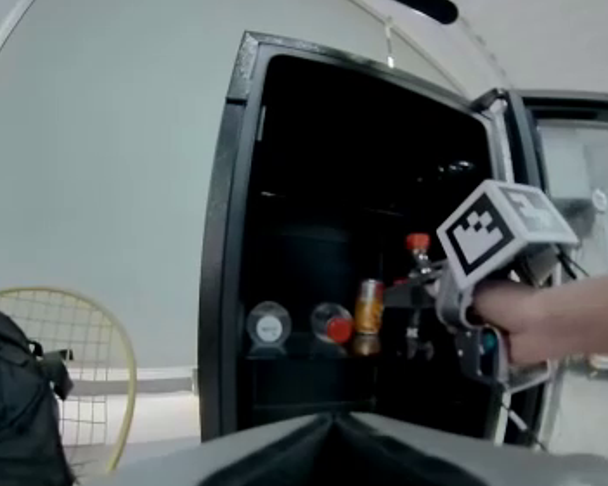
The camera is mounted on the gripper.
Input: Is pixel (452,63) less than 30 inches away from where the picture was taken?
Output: No.
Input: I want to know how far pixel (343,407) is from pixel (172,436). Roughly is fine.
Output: The distance is about 16 inches.
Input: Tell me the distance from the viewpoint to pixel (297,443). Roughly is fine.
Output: About 3 inches from the camera.
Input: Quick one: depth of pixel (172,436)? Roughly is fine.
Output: Roughly 18 inches.
